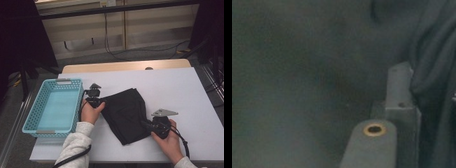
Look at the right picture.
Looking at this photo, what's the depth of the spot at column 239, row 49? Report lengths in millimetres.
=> Approximately 179 millimetres.
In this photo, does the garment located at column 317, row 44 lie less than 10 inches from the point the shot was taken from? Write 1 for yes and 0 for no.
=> 1
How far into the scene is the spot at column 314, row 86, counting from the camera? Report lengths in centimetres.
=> Somewhere near 14.5 centimetres.
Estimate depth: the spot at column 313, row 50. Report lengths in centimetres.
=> I'd say 15.3 centimetres.
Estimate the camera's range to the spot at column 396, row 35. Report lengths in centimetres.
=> Looks like 13.4 centimetres.
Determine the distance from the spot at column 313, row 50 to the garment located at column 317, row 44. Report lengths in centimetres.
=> Straight line: 0.4 centimetres.
